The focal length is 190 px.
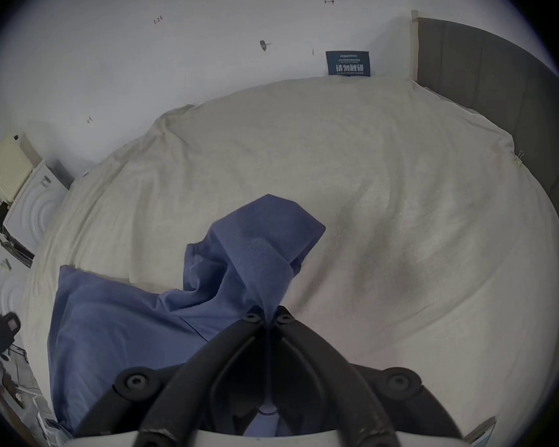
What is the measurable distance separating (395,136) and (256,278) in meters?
0.30

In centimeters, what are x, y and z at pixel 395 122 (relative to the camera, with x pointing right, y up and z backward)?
(21.7, 18.6, -27.1)

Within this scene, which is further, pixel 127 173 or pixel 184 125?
pixel 184 125

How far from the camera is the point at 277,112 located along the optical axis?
0.37 metres

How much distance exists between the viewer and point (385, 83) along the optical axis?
418 millimetres

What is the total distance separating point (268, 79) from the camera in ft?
1.90

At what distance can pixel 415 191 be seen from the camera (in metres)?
0.18

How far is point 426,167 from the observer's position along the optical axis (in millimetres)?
195

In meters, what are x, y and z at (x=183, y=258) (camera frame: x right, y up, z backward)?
(-0.114, -0.041, -0.199)

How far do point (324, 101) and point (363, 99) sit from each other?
0.10 m

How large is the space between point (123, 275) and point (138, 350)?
118 mm

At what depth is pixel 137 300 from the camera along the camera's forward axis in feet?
0.55

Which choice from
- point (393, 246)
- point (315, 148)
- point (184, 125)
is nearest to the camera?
point (393, 246)

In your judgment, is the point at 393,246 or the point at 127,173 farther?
the point at 127,173

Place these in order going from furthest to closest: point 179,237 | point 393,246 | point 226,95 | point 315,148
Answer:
point 226,95 → point 315,148 → point 179,237 → point 393,246

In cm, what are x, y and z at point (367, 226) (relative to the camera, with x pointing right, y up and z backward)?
(8.8, -0.2, -17.3)

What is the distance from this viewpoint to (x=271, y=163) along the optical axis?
0.26 m

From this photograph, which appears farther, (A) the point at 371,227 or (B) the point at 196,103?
(B) the point at 196,103

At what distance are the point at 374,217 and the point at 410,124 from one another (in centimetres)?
24.8

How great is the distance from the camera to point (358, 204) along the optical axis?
19.0cm

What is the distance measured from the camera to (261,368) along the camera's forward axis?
7.8cm
